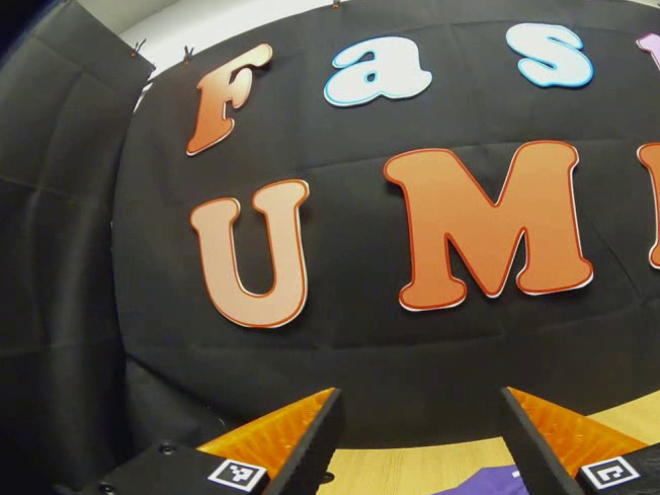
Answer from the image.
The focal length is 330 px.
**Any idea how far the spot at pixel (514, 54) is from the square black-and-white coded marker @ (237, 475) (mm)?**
roughly 843 millimetres

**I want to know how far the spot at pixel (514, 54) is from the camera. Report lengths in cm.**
roughly 52.2 centimetres

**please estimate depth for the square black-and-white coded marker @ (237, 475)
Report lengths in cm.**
roughly 6.8 centimetres

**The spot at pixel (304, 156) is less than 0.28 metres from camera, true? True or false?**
false

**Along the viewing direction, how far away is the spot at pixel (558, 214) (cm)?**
roughly 48.3 centimetres

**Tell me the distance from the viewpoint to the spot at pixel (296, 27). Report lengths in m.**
roughly 0.711 metres

